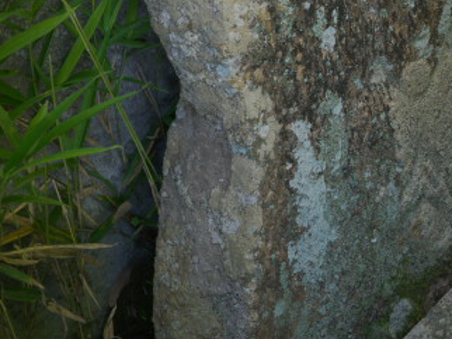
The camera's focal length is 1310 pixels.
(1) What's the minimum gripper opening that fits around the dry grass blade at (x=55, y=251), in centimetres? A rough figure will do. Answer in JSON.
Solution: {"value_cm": 1}
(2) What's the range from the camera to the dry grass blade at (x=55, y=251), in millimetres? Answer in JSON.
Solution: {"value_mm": 1199}
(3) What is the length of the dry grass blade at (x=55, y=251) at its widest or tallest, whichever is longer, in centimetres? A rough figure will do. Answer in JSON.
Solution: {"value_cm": 10}
